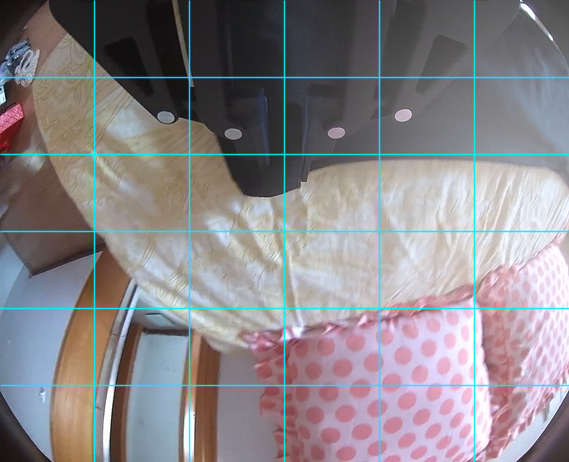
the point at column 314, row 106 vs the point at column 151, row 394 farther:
The point at column 151, row 394.
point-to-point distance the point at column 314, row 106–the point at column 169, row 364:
2614 millimeters.
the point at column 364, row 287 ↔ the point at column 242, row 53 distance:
243 millimeters.
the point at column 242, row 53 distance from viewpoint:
78 millimeters.
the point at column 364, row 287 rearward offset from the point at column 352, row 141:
120 millimeters.
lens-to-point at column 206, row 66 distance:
45 millimeters.
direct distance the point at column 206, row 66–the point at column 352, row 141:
91 millimeters.
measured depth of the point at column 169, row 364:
1804 millimeters.
